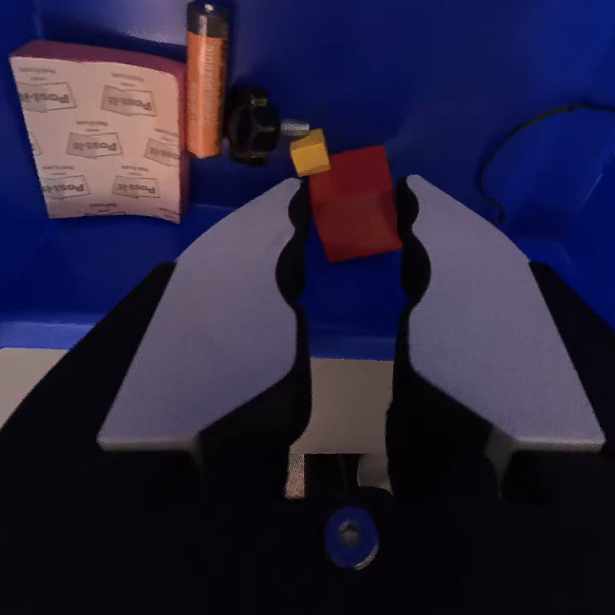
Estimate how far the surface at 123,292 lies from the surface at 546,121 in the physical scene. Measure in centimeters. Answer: 14.1 centimeters
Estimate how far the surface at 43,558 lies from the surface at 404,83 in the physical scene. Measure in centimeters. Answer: 12.8 centimeters
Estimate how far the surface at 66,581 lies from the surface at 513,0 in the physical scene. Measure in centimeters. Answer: 14.5 centimeters
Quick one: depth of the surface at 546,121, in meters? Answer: 0.133 meters
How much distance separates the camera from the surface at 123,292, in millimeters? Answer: 139 millimeters
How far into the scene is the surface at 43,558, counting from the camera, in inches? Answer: 2.4 inches
